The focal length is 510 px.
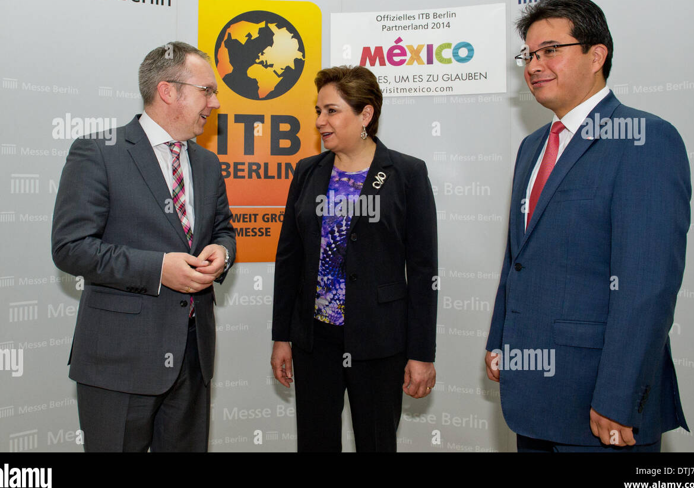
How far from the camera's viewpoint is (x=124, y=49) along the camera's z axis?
3038 millimetres

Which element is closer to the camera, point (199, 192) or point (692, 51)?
point (199, 192)

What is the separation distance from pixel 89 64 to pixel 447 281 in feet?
8.42

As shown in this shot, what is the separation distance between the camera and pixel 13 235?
9.09ft

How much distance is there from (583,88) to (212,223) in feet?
5.02

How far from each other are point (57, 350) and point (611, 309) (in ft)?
9.37

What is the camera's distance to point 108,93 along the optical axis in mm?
3012

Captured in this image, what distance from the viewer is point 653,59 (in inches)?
109

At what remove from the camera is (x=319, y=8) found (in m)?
3.32

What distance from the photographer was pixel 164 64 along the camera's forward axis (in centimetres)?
212

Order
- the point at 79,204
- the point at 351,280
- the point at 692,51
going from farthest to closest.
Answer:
the point at 692,51
the point at 351,280
the point at 79,204

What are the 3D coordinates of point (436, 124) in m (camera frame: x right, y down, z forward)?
(0.59, -0.79, 3.32)

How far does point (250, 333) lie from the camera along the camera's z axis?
3.39 m

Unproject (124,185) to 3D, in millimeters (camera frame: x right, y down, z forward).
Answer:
(-843, -221, 1914)

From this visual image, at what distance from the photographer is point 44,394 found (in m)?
2.88

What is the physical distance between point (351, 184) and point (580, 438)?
138cm

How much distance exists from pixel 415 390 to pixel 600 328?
1.00 m

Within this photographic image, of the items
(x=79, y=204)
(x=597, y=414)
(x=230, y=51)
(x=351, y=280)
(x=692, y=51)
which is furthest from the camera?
(x=230, y=51)

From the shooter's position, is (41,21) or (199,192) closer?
(199,192)

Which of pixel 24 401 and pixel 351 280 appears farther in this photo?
pixel 24 401

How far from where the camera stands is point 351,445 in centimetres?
345

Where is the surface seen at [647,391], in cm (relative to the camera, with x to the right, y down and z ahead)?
(87, 43, 147)
